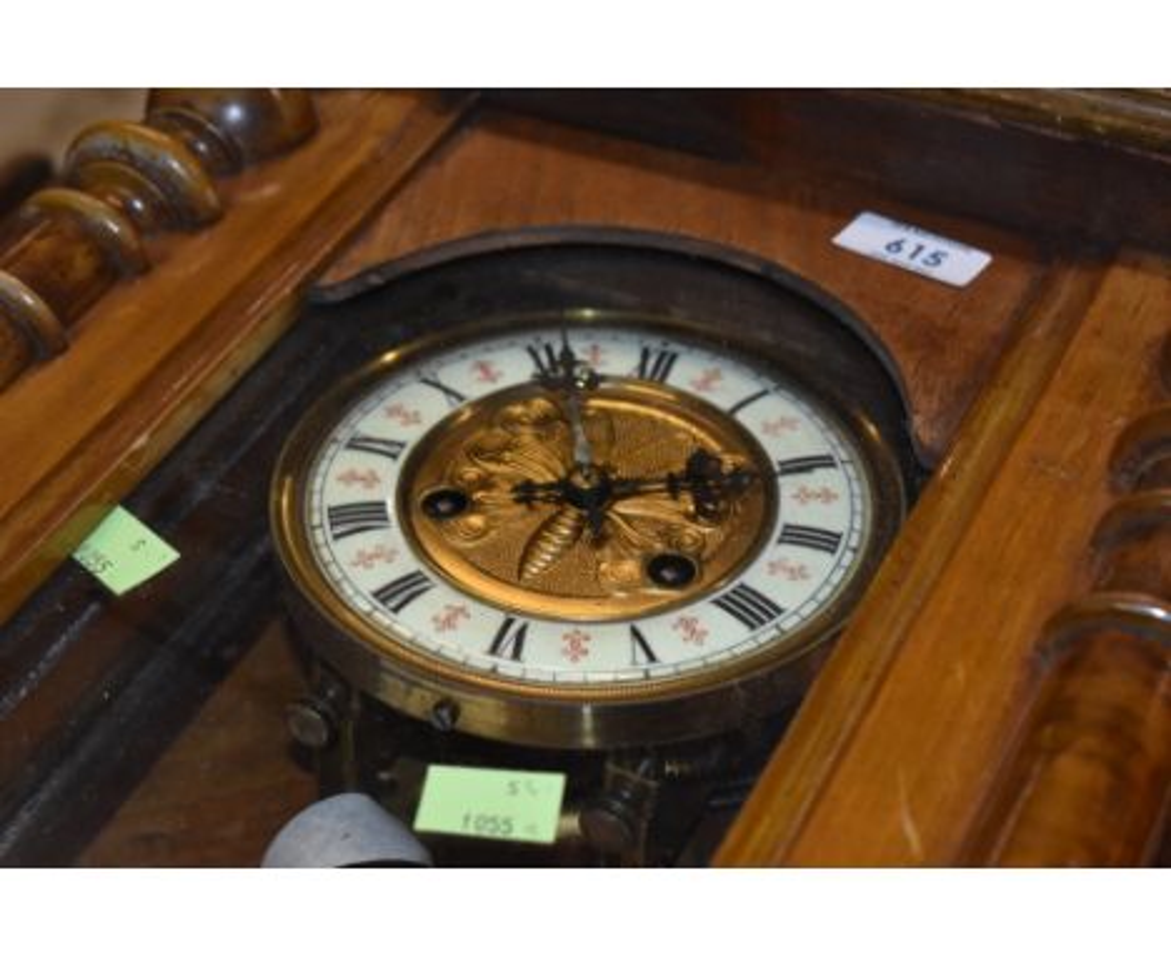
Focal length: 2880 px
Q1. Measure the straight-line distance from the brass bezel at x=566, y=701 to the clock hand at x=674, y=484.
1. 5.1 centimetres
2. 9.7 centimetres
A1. 2.

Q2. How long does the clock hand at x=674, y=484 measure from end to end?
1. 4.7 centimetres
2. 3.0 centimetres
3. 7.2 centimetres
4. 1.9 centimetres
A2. 3.

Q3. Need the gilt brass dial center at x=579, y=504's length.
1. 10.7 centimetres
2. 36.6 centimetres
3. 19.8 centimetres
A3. 1.

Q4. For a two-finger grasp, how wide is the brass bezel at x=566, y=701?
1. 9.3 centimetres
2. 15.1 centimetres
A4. 2.

